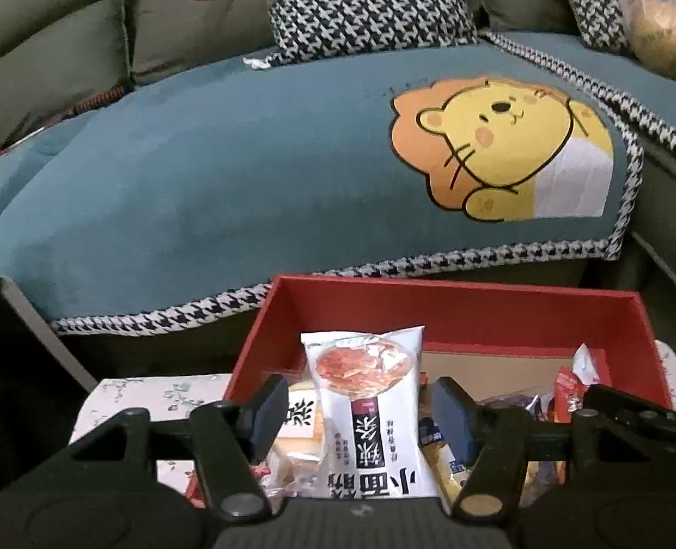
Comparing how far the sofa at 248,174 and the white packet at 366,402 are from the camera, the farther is the sofa.
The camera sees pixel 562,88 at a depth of 14.4 inches.
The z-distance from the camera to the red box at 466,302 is 11.1 inches.
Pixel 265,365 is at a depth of 11.1 inches.
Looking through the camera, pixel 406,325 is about 12.2 inches away.
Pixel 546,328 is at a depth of 11.0 inches.
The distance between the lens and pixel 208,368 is 15.9 inches.
